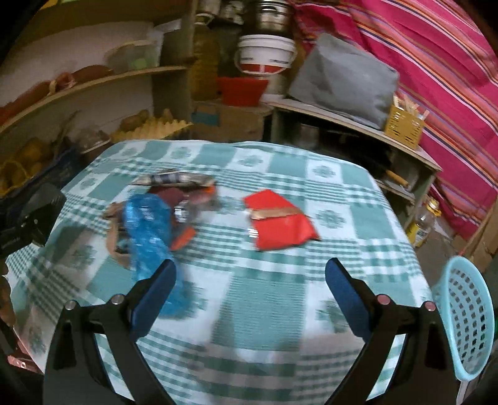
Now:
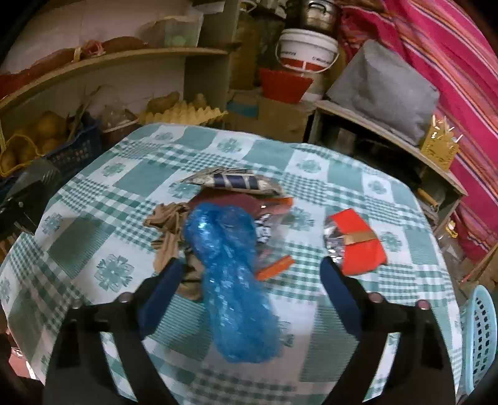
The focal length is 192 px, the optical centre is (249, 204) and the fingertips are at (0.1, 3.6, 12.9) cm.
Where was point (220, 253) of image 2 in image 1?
[139, 228]
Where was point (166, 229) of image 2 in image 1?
[116, 220]
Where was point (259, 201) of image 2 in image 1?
[186, 192]
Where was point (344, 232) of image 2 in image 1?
[254, 210]
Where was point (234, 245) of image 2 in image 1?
[148, 222]
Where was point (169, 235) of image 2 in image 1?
[117, 224]
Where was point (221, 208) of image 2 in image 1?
[142, 196]
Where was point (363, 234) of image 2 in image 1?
[278, 210]
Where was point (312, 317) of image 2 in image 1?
[225, 285]
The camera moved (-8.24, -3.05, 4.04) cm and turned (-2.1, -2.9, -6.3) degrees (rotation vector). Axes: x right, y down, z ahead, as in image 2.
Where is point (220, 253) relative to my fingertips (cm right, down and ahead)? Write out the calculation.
In image 1: (139, 228)
Lens distortion: too large to triangulate
Estimated depth ≈ 13.2 cm
Right of the camera ≈ -2.1 cm
Down from the camera ≈ 3.5 cm
Offset = (right, down, depth) - fingertips = (-2.1, 3.5, 13.2) - (0.1, 3.6, 12.9) = (-2.2, -0.1, 0.3) cm
Is that point where the fingertips would close? maybe
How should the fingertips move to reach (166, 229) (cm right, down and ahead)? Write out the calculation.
In image 1: (116, 220)
Lens distortion: too large to triangulate
Estimated depth ≈ 17.5 cm
Right of the camera ≈ -8.2 cm
Down from the camera ≈ 2.5 cm
Offset = (right, down, depth) - fingertips = (-8.2, 2.5, 17.5) - (0.1, 3.6, 12.9) = (-8.3, -1.1, 4.6) cm
Is that point where the fingertips would close? no
